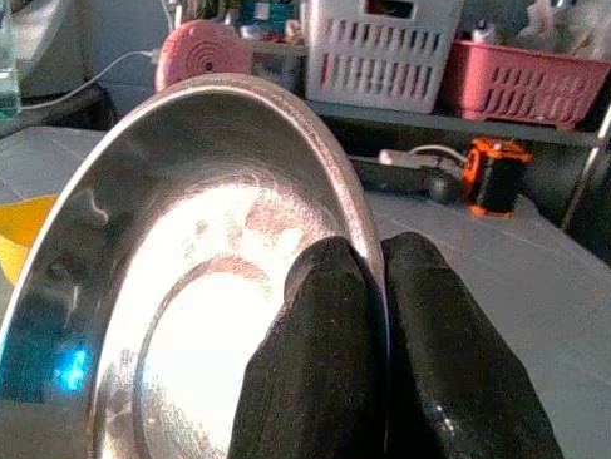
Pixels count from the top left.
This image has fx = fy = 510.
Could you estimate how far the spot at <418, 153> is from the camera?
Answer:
82.9 centimeters
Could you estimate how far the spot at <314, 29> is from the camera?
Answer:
78.3 centimeters
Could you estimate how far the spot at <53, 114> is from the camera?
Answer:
89.1 centimeters
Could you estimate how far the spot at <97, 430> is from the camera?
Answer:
18.7 centimeters
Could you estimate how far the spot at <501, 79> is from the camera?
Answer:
82.5 centimeters
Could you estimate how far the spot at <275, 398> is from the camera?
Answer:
6.1 centimeters
